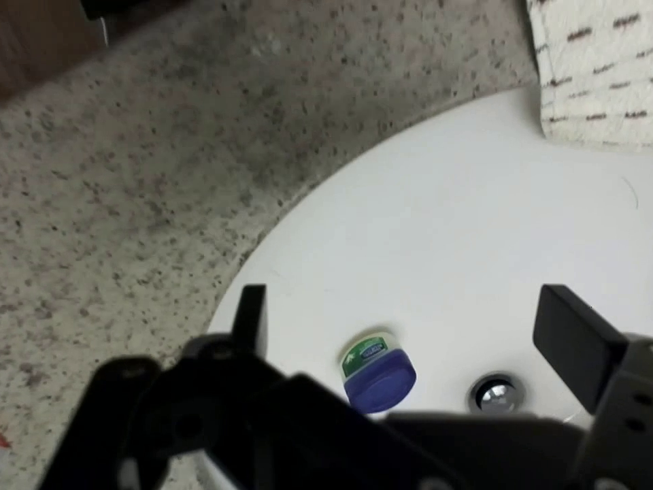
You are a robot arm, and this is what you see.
far object the spot at pixel (328, 57) vs the spot at pixel (606, 413): the spot at pixel (328, 57)
the spot at pixel (606, 413) to the spot at pixel (65, 25) straight line: 128.1 centimetres
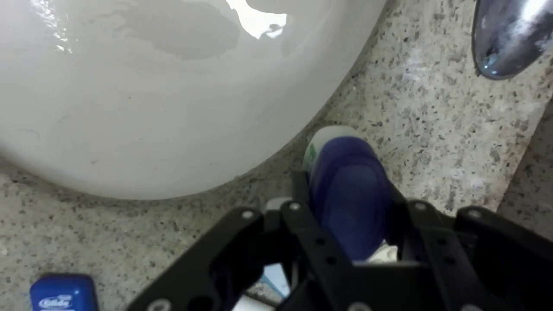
far object the spot at pixel (517, 53) vs the spot at pixel (109, 268): the spot at pixel (109, 268)
the spot at pixel (50, 14) to the spot at pixel (167, 121) straight line: 8.5 centimetres
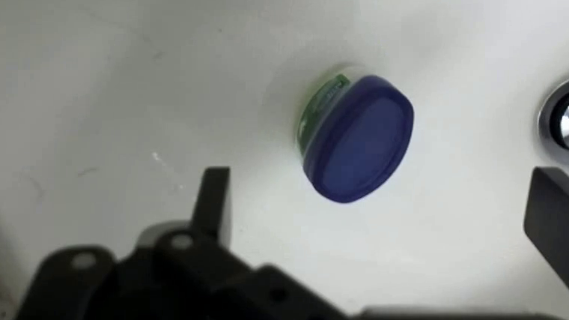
far object the spot at pixel (188, 246) vs the spot at pixel (28, 255): the spot at pixel (28, 255)
the spot at pixel (188, 246) to the spot at pixel (75, 256) straight line: 2.2 centimetres
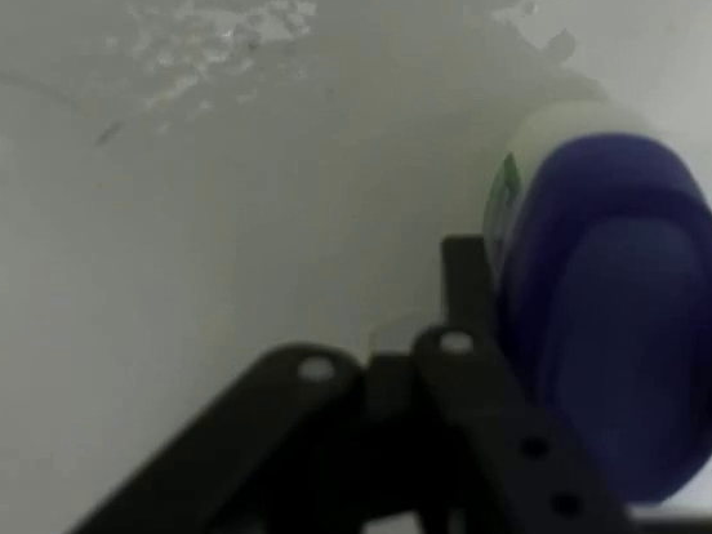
far object the spot at pixel (521, 425) vs the spot at pixel (673, 197): the spot at pixel (673, 197)
the spot at pixel (695, 385) to the spot at pixel (524, 412) straight line: 4.6 centimetres
